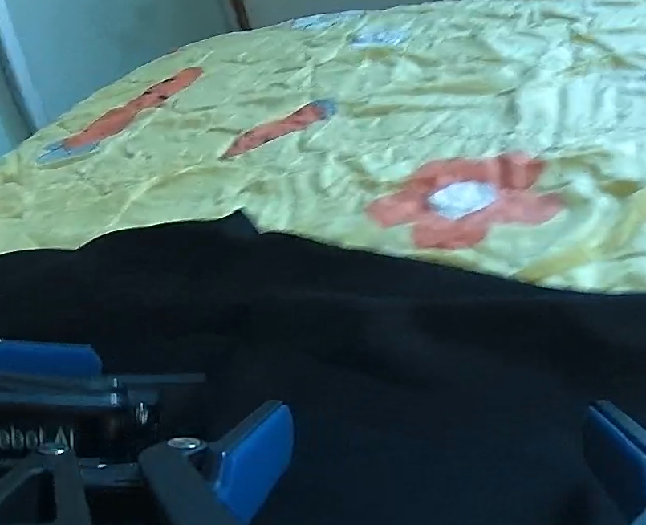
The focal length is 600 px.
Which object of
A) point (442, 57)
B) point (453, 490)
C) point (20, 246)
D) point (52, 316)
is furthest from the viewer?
point (442, 57)

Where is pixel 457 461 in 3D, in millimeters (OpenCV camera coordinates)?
(41, 63, 179)

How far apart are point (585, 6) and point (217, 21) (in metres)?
1.254

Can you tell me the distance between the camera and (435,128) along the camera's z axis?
40.0 centimetres

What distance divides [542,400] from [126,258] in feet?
0.784

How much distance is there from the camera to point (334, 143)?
429 mm

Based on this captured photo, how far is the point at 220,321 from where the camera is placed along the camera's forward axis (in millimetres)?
276

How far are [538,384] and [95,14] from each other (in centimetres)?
134.3

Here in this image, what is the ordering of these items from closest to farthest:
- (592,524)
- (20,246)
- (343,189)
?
(592,524), (343,189), (20,246)

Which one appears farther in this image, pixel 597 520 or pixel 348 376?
pixel 348 376

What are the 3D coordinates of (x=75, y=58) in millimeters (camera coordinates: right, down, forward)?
(-562, -439, 1193)

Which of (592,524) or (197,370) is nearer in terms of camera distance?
(592,524)

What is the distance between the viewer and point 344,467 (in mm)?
191

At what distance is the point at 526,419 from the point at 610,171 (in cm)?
17.6

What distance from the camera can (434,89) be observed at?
1.524 ft

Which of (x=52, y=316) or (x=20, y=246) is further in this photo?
(x=20, y=246)

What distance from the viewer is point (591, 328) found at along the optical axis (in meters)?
0.202

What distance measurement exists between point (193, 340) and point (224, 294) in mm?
30

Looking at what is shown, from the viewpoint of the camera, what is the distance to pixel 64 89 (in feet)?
3.859

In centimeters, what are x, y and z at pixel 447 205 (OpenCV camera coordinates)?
(6.6, -3.1, 31.5)

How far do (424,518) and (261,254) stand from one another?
168 mm

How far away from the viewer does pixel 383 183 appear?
357 mm

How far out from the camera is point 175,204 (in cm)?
42.1
